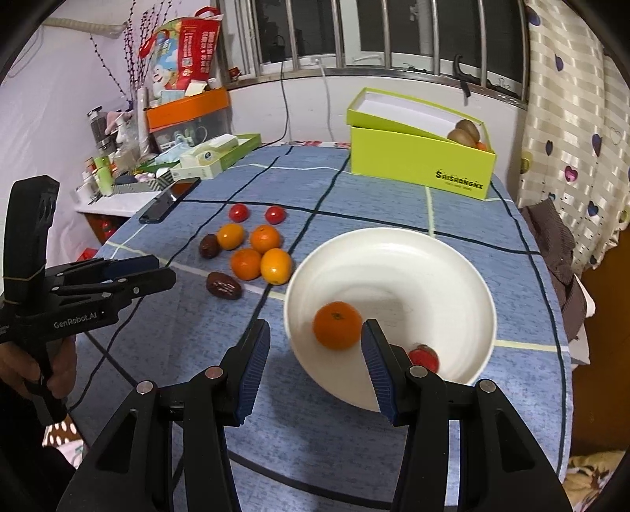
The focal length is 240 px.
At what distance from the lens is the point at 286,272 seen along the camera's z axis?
0.789 feet

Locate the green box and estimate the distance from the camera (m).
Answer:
(421, 162), 0.368 m

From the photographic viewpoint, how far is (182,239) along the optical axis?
332 millimetres

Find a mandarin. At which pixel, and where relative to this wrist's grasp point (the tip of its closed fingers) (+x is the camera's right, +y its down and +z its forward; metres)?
(338, 325), offset (0.017, 0.010, 0.050)

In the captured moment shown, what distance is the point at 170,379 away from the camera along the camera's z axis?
0.178 meters

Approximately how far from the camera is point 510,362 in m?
0.155

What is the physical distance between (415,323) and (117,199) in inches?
32.89

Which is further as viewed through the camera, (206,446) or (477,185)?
(477,185)

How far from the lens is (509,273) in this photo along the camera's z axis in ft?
0.754

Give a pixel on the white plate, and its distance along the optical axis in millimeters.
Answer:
[433,268], 243 millimeters

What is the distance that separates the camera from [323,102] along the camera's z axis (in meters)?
0.615

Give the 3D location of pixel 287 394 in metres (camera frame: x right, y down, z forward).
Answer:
(-0.021, 0.102, 0.170)

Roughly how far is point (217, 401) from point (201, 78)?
876 mm

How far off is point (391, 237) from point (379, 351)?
0.188 meters

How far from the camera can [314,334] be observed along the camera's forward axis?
19.4cm

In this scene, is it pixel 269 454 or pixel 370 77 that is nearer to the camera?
pixel 269 454

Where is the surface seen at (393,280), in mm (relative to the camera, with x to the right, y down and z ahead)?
(82, 17, 240)

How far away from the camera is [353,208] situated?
34.8 cm

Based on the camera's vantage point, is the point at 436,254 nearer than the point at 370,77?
Yes

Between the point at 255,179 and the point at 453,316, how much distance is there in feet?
1.357

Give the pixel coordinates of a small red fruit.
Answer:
(424, 357)
